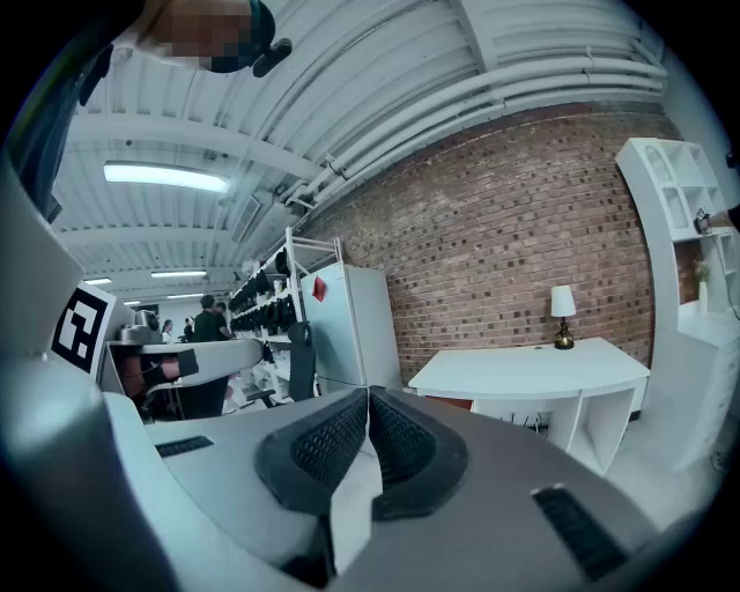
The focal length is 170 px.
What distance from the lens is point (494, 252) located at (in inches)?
41.94

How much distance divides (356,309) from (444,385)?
27.46 inches

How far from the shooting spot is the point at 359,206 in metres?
1.74

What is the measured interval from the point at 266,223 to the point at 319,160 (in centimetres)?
110.5

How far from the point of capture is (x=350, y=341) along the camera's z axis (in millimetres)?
1099

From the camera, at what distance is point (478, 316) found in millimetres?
1165

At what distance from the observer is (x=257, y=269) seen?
2.01m

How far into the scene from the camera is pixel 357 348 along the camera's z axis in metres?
1.10

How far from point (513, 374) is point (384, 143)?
6.076ft

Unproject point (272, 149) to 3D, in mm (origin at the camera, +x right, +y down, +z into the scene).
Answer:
(-943, -1397, 1239)

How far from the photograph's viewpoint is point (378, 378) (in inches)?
48.85

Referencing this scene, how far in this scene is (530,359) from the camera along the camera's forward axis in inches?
30.73

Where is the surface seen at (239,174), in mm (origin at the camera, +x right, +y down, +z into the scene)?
(-1460, -1361, 1431)

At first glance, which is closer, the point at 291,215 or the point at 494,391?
the point at 494,391

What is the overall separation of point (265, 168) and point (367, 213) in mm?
1278

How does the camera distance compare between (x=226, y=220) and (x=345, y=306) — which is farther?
(x=226, y=220)

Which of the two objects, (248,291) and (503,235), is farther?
(248,291)

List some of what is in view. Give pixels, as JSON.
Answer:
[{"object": "desk", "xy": [544, 374]}]
